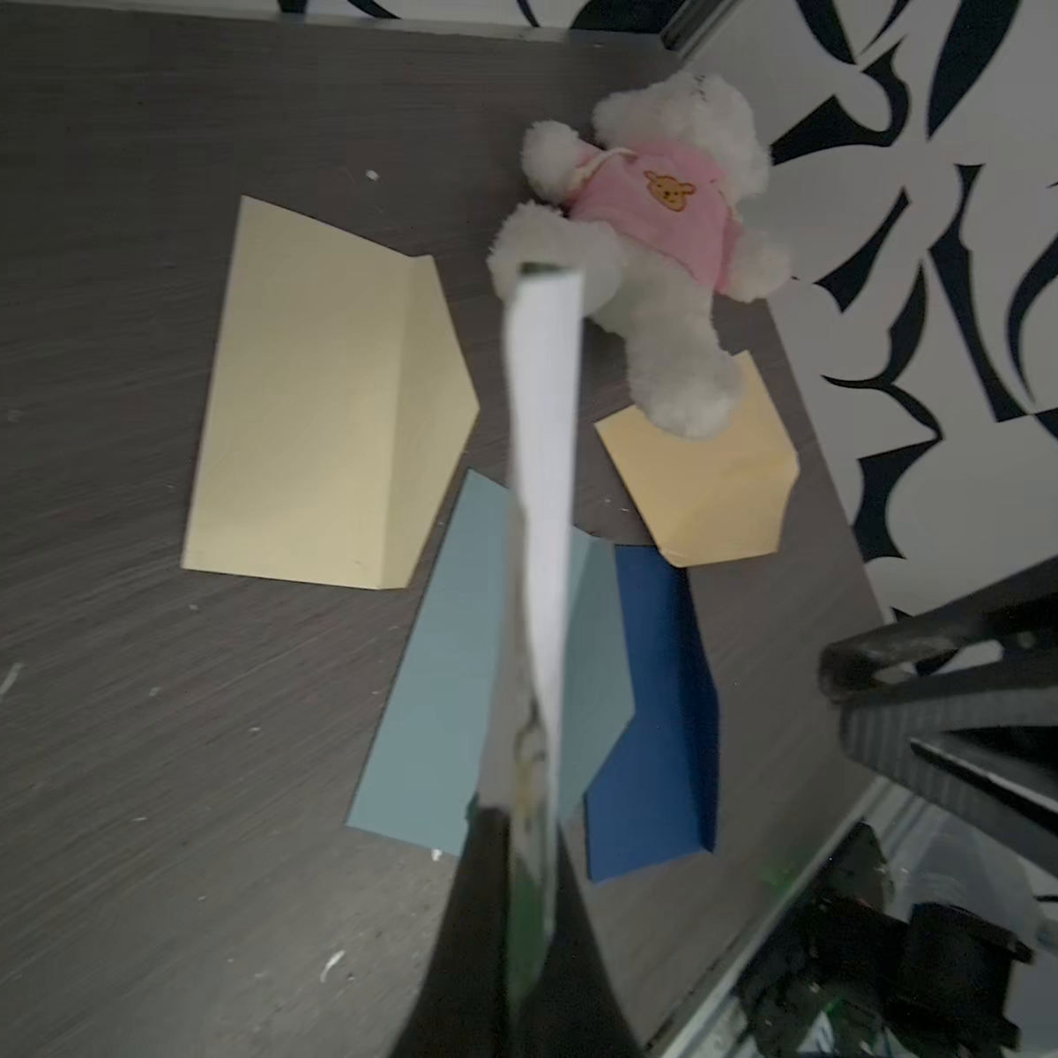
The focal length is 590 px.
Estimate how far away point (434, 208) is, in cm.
43.8
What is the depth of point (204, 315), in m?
0.346
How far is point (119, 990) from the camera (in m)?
0.276
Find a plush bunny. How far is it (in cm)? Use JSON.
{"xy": [655, 240], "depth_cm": 42.3}
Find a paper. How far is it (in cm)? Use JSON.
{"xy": [343, 398], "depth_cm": 37.4}
